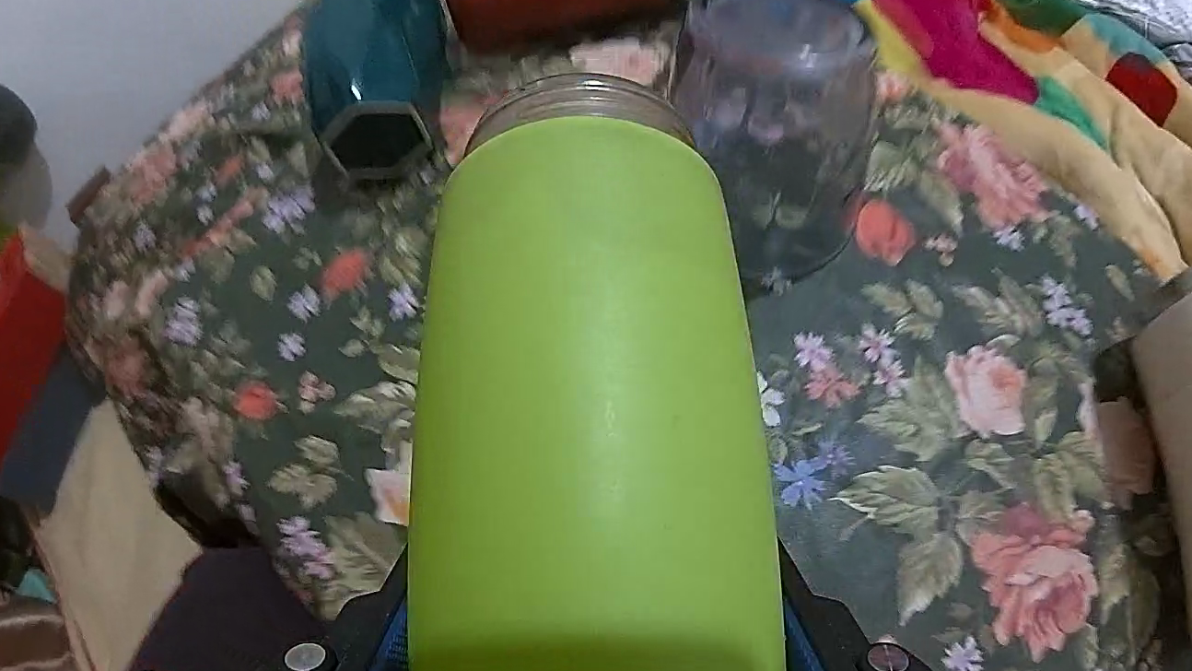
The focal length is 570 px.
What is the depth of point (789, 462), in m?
0.163
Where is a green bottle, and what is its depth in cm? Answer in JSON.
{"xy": [598, 641], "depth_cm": 7.0}
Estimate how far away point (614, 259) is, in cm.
8.9
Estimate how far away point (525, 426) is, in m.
0.080
